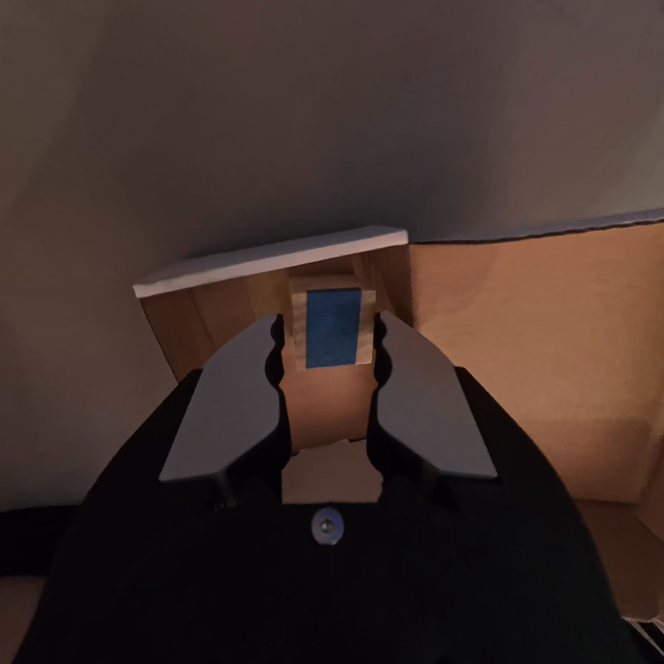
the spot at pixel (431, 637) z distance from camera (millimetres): 39
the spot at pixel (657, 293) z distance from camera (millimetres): 103
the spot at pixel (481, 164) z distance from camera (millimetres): 152
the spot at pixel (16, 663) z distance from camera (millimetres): 39
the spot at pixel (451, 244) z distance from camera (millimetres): 105
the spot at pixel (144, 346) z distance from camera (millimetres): 162
